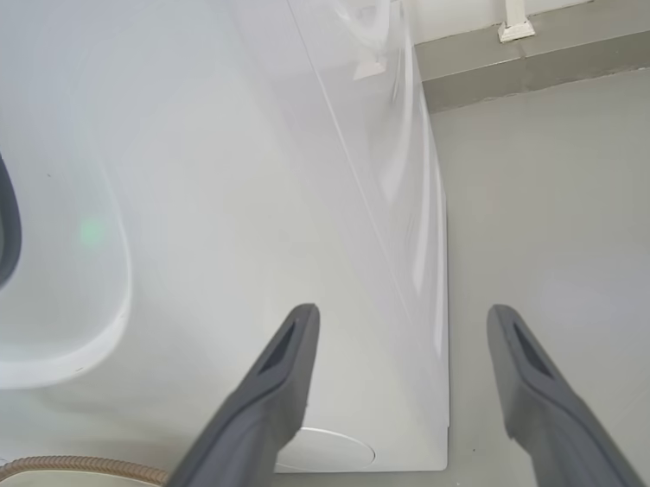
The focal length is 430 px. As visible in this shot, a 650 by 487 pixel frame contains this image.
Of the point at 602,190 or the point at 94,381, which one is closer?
the point at 94,381

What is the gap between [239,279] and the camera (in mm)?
195

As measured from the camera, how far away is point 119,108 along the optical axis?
0.486ft

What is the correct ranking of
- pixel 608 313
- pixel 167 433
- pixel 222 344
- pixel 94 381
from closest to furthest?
pixel 222 344, pixel 94 381, pixel 167 433, pixel 608 313

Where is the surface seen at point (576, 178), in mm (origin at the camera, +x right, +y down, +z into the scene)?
(367, -95, 572)

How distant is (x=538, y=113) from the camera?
719mm

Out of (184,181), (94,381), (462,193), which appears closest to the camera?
(184,181)

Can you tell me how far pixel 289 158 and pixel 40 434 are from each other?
39.4 centimetres

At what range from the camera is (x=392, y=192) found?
0.272 meters

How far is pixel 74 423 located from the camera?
356 mm

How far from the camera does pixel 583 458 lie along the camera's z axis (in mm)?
56

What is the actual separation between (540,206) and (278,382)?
0.578 meters

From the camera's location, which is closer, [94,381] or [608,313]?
[94,381]

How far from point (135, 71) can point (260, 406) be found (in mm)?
113

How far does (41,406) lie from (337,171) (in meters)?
0.315

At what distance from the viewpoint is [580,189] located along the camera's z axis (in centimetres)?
55.4

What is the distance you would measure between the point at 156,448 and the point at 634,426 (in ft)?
1.325

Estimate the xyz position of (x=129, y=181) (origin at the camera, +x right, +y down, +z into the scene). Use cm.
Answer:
(-7.2, -2.3, 16.9)

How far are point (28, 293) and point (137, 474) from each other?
16.1 cm

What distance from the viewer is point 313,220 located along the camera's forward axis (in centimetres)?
16.4

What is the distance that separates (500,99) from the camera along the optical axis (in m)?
0.794

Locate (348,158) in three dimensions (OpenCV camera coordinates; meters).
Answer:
(0.011, -0.038, 0.195)

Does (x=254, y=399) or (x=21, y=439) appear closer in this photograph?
(x=254, y=399)
